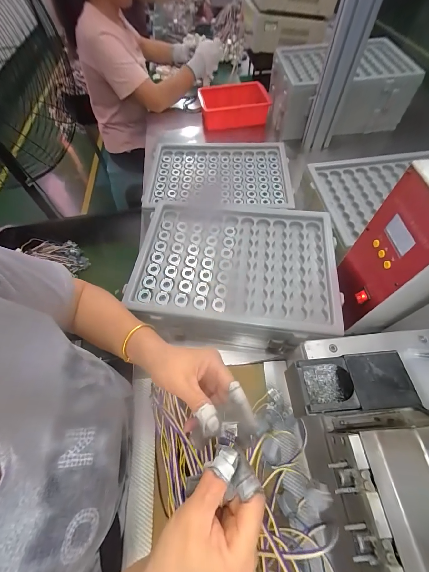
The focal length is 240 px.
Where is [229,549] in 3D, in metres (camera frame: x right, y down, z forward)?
(0.011, 0.186, 0.170)

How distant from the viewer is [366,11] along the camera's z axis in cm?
58.8

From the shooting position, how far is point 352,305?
0.429 meters

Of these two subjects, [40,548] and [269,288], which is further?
[269,288]

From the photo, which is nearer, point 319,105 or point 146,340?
point 146,340

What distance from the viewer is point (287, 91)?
2.651ft

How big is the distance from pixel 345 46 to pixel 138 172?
1.038 m

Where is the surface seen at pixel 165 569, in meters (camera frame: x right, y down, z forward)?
(-0.035, 0.204, 0.174)

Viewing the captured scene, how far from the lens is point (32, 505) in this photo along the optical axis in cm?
17.5

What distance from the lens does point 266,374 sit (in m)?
0.417

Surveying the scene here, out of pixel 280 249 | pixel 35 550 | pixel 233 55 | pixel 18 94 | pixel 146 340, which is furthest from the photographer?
pixel 233 55

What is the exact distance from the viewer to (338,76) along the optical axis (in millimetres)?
690

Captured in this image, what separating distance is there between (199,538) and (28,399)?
0.557 ft

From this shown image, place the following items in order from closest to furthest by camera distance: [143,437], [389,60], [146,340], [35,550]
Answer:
1. [35,550]
2. [146,340]
3. [143,437]
4. [389,60]

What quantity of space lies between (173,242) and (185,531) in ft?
1.469

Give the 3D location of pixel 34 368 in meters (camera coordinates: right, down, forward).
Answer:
(-0.155, 0.071, 0.208)

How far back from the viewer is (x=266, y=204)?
638 mm

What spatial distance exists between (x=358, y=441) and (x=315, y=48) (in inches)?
52.73

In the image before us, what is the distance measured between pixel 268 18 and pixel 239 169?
31.81 inches

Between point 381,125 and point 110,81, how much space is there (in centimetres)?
103.1

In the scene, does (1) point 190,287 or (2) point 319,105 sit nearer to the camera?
(1) point 190,287

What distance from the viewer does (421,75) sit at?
2.485 ft

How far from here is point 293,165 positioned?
0.890 metres
